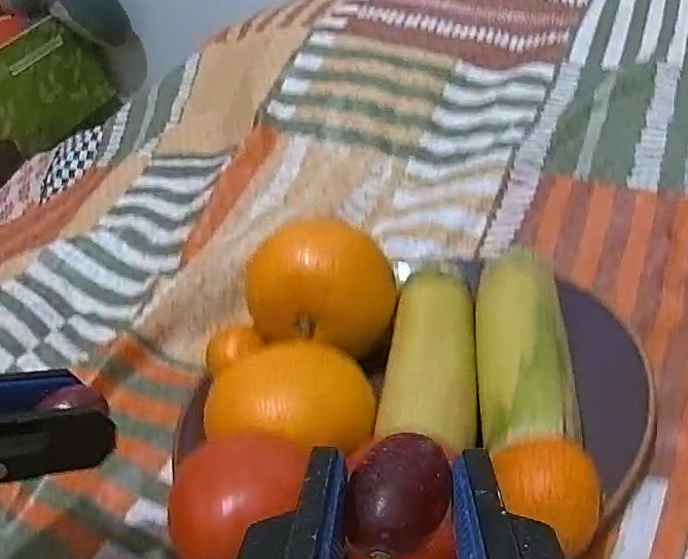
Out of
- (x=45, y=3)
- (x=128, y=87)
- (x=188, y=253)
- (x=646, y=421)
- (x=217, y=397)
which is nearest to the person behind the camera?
(x=646, y=421)

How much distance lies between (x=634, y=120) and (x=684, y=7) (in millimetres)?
170

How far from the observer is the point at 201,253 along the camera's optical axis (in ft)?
1.254

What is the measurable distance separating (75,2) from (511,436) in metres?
1.567

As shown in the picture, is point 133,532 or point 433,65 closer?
point 133,532

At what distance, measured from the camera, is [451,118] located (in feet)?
1.372

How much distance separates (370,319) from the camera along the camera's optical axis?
0.267m

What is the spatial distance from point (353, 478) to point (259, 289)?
0.542 ft

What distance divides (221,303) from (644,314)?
8.54 inches

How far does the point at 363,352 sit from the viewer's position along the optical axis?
275 millimetres

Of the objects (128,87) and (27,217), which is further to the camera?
(128,87)

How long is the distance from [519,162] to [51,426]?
0.948 feet

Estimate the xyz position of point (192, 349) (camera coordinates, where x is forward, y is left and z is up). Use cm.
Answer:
(32.8, 8.0, -3.6)

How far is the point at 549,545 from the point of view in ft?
0.279

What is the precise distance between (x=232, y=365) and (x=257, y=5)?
131.4cm

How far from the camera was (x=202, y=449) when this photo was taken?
182 mm

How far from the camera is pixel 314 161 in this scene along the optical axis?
417 millimetres

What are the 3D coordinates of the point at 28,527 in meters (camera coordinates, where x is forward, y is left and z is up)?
(0.256, 0.150, -0.113)

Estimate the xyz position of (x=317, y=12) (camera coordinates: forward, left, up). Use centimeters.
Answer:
(50.1, 2.5, 22.4)

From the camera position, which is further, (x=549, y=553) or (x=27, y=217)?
(x=27, y=217)

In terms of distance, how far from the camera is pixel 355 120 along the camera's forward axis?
1.399ft

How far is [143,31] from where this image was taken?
151.5 cm

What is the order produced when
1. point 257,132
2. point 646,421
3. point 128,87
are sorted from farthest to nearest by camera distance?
point 128,87
point 257,132
point 646,421
